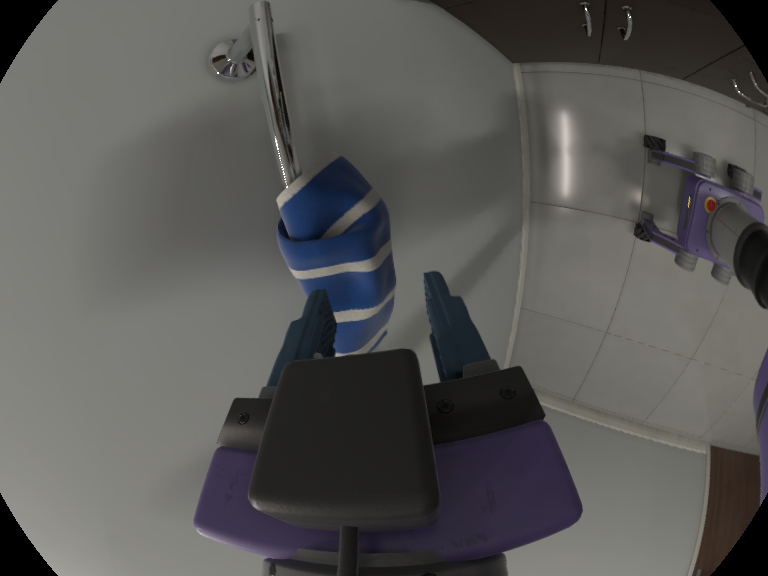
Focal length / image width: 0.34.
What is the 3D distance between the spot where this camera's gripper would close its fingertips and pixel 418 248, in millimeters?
298

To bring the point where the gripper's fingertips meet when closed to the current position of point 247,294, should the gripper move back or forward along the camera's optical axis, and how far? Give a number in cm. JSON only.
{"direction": "forward", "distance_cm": 7.6}

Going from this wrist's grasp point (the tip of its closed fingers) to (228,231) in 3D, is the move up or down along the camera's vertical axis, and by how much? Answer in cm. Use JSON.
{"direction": "up", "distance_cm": 5.8}

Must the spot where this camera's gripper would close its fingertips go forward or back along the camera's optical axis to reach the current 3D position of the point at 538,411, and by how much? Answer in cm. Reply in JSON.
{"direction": "back", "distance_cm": 10.4}

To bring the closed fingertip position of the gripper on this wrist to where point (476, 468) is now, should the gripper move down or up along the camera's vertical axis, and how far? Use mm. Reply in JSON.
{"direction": "down", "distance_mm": 33}

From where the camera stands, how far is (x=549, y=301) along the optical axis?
3.932 ft

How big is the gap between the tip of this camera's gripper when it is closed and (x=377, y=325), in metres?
0.110

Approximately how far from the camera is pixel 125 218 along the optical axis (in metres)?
0.129

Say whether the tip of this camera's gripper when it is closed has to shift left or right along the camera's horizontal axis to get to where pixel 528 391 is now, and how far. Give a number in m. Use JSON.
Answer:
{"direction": "right", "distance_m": 0.043}

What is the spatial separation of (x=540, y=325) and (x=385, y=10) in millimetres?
1523

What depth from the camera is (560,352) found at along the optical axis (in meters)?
1.272

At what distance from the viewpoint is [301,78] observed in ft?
0.676

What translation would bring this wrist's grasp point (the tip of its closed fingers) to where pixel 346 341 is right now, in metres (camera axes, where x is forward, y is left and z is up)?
(0.080, 0.031, -0.042)

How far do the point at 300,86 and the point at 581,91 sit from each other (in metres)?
1.113

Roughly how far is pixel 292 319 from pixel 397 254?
0.192m

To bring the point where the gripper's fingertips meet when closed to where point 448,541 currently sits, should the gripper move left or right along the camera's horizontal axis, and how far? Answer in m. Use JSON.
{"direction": "right", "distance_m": 0.016}

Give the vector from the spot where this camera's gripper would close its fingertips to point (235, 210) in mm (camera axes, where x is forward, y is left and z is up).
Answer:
(47, 131, 78)

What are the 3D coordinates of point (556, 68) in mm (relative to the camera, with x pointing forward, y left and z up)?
(623, -694, 883)

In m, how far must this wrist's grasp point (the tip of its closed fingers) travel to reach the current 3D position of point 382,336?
0.142

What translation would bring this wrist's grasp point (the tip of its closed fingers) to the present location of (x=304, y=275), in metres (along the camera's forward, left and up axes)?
(0.039, 0.058, 0.017)
